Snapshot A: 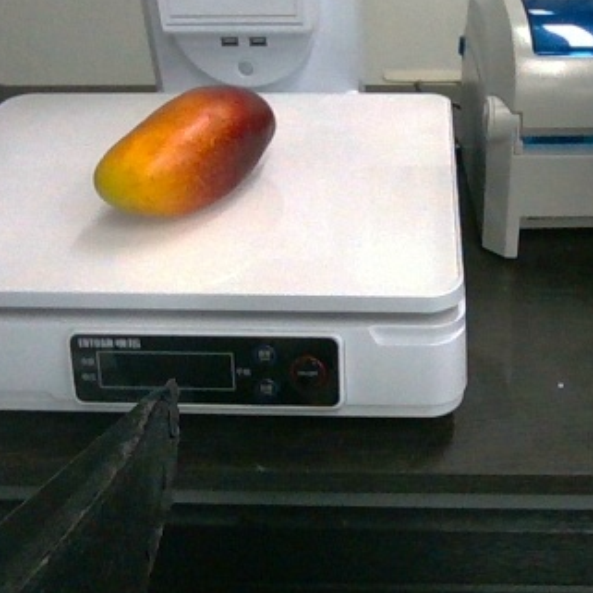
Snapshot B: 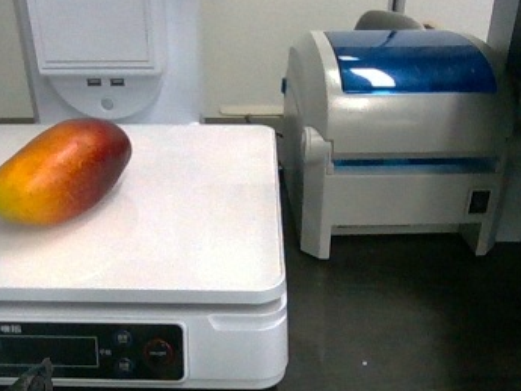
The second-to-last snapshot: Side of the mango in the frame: left.
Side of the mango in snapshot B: left.
